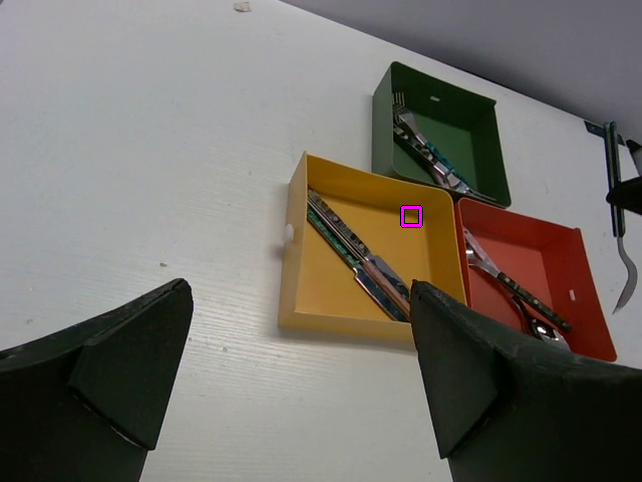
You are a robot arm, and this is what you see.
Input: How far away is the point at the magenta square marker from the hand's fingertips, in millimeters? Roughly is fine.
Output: 408
